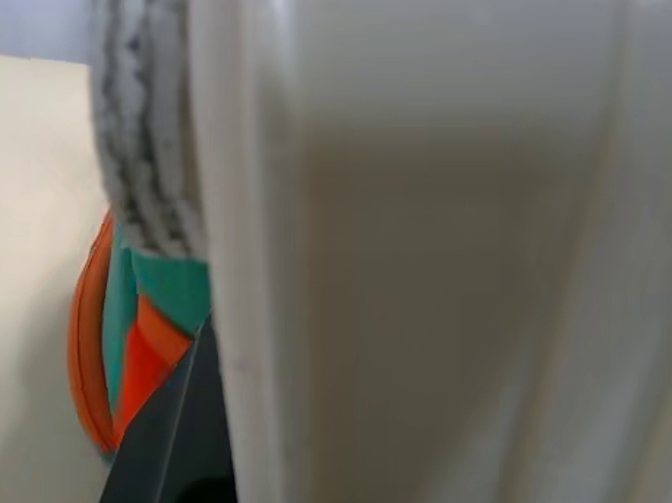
**Question:** What's the camera's distance to the spot at (x=659, y=59) (centimeters)? Round it. Answer in a sentence.
**Answer:** The camera sees the spot at (x=659, y=59) at a depth of 6 cm.

**Question:** I'm checking: the spot at (x=603, y=73) further than 10 cm from the camera?
**Answer:** no

**Question:** Compute the depth of the spot at (x=191, y=443) in camera coordinates. I need it in centimeters. Round it. Answer in a sentence.
**Answer:** From the look of it, the spot at (x=191, y=443) is 6 cm from the camera.

**Question:** Find the depth of the spot at (x=221, y=88). I need it in centimeters. Round it. Answer in a sentence.
**Answer:** The spot at (x=221, y=88) is at a depth of 6 cm.

**Question:** What's the distance from my viewpoint to the spot at (x=663, y=310) (centimeters)? Round it. Answer in a sentence.
**Answer:** The estimated depth of the spot at (x=663, y=310) from the camera is 6 cm.

